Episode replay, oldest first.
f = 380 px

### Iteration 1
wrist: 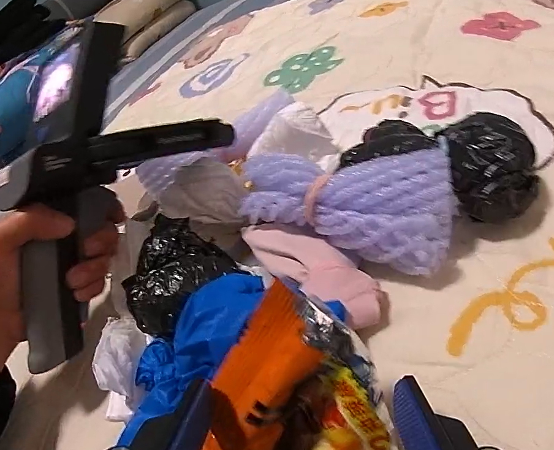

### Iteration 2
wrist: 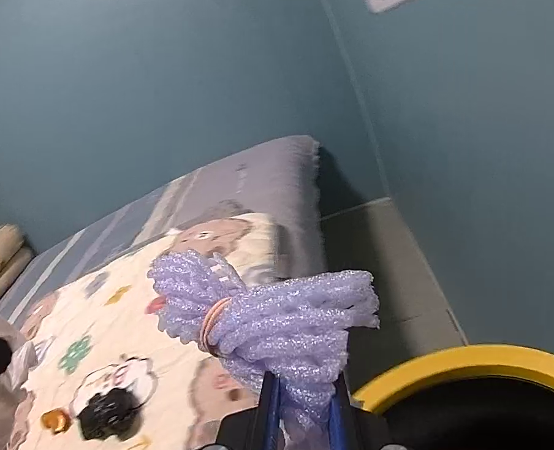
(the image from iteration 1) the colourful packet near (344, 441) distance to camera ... 11 centimetres
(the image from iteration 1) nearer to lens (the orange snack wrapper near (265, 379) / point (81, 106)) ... the orange snack wrapper near (265, 379)
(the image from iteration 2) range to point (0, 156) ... 180 centimetres
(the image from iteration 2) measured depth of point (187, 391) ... 42 centimetres
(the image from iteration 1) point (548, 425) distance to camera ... 10 centimetres
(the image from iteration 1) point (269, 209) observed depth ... 22 centimetres
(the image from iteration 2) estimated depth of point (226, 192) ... 122 centimetres
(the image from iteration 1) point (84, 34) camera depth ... 19 centimetres
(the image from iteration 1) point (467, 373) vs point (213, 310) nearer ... point (467, 373)
